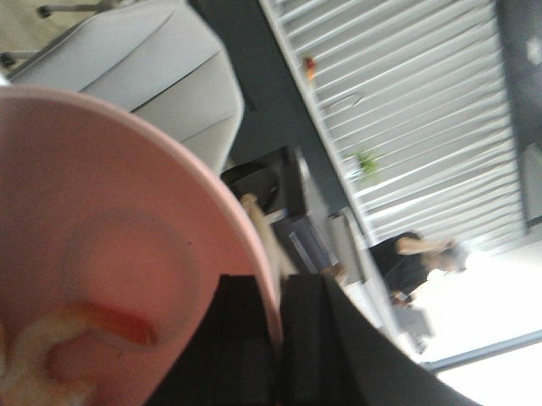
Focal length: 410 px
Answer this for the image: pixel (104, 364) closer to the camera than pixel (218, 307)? No
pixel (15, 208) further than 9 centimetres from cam Yes
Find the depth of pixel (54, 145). 13.1 centimetres
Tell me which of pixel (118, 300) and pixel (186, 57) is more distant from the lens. Pixel (186, 57)
